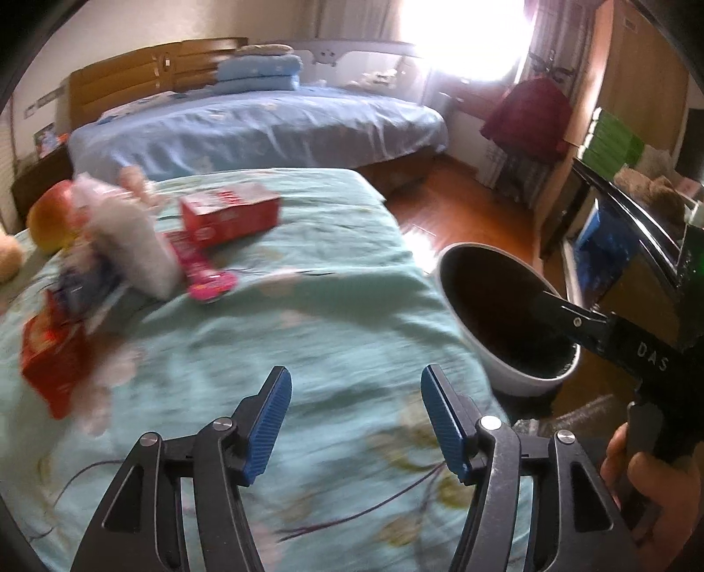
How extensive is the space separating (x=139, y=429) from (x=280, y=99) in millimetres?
730

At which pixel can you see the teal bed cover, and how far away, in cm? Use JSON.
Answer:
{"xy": [335, 308], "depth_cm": 17.7}

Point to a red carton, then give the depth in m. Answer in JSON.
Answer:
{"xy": [229, 213], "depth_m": 0.190}

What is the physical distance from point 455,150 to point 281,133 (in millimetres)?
2017

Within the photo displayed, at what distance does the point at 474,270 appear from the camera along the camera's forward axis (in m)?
0.325

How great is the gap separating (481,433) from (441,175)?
6.599ft

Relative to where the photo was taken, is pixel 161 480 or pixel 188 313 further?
pixel 188 313

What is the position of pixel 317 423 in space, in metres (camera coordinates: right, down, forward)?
(-0.020, 0.060, 0.126)

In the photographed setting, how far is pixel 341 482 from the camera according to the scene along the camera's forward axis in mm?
107

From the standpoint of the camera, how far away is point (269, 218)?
0.219m

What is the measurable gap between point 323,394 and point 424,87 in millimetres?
1758

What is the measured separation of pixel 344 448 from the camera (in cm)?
11.9

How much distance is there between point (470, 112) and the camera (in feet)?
5.555

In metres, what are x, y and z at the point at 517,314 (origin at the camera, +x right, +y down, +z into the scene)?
(0.225, 0.017, 0.333)

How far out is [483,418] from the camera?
7.4 centimetres

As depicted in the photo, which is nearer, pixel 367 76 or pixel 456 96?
pixel 367 76

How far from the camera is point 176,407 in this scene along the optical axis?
11.4 cm

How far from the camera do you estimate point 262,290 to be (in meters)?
0.173
